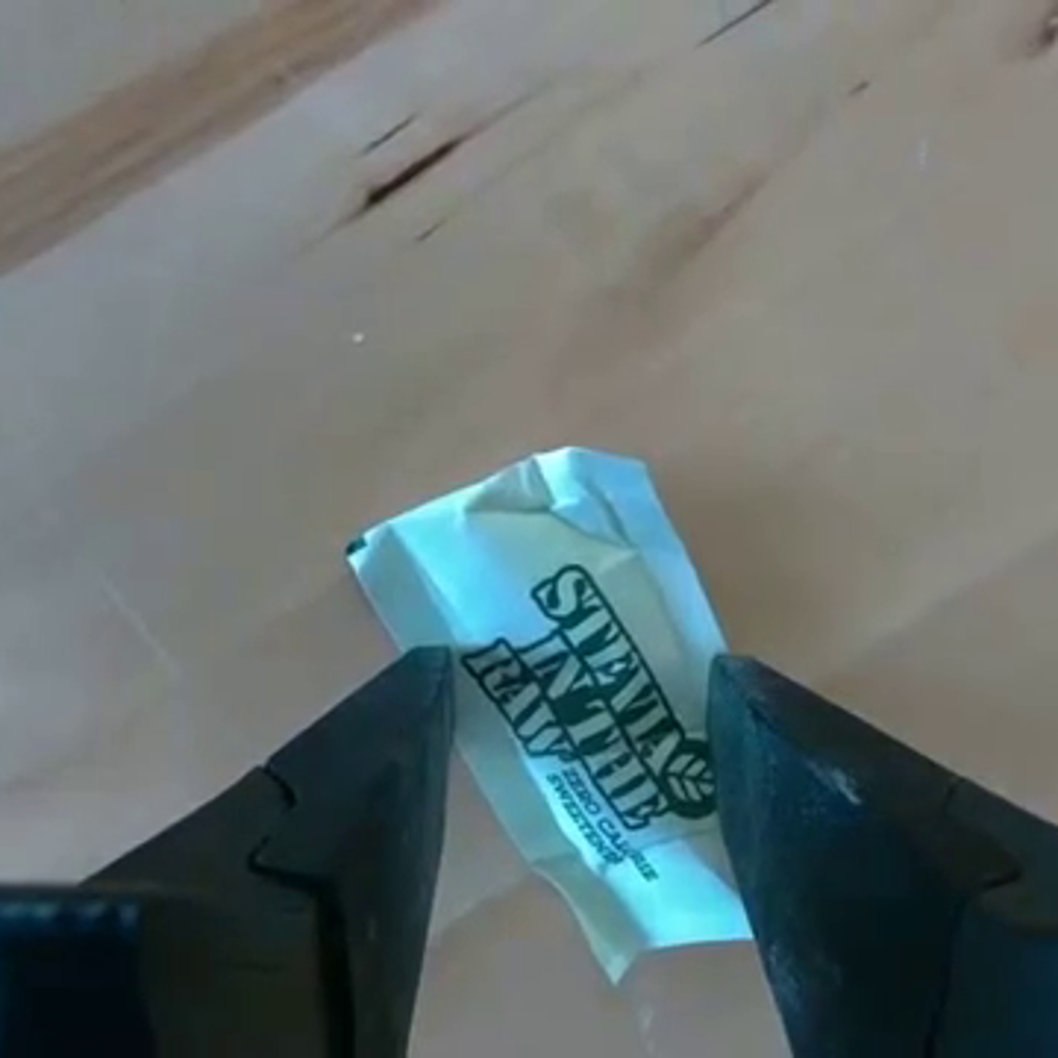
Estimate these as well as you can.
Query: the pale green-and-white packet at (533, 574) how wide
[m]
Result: I'd put it at 0.028 m.
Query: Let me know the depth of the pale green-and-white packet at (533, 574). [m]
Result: Roughly 0.099 m.
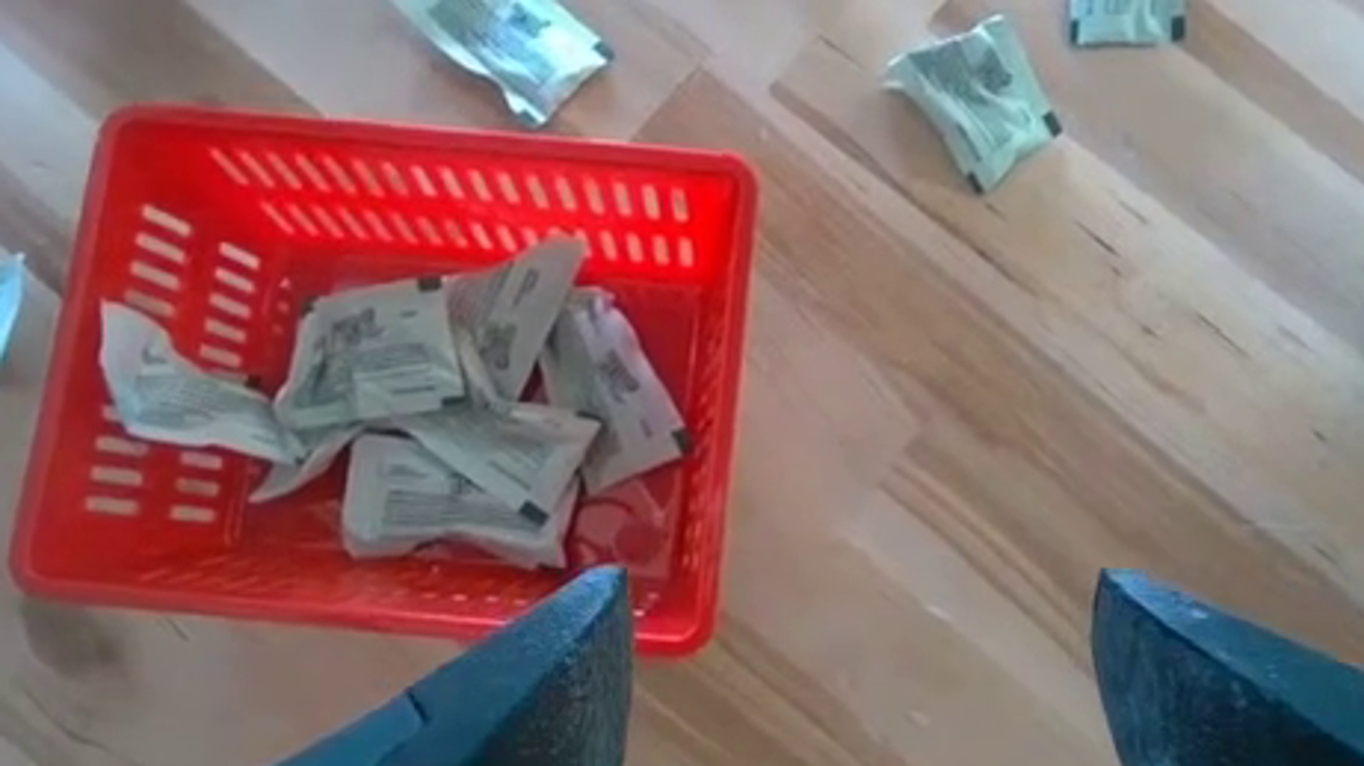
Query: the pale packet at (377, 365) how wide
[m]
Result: I'd put it at 0.044 m.
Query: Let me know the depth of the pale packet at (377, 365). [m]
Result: Roughly 0.254 m.
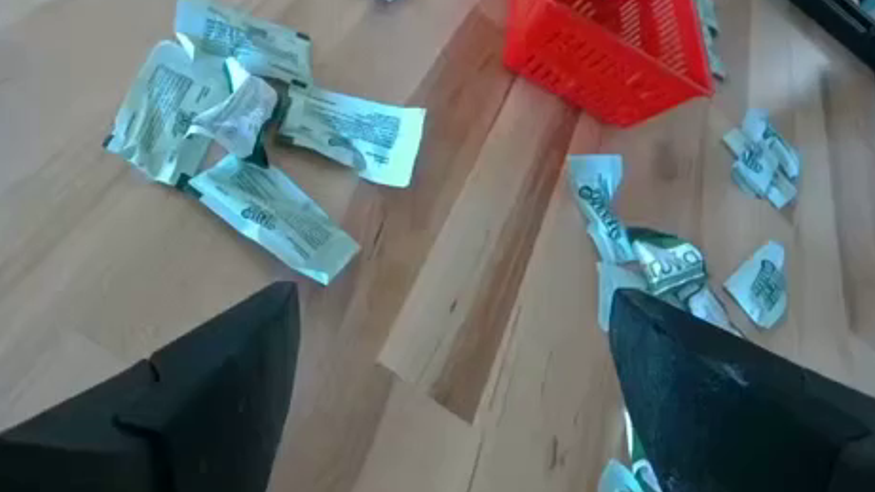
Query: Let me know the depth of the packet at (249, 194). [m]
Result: Roughly 0.229 m.
